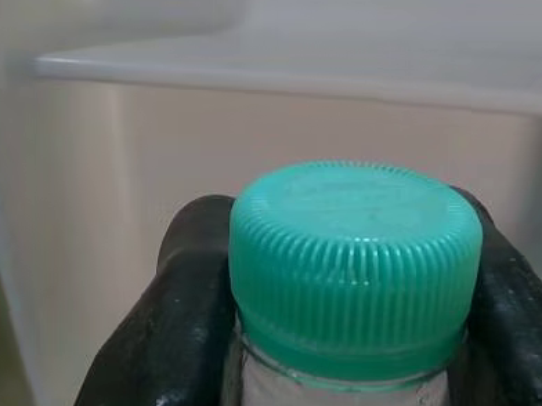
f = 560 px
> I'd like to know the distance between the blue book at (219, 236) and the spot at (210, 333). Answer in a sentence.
I don't see any blue book in this image.
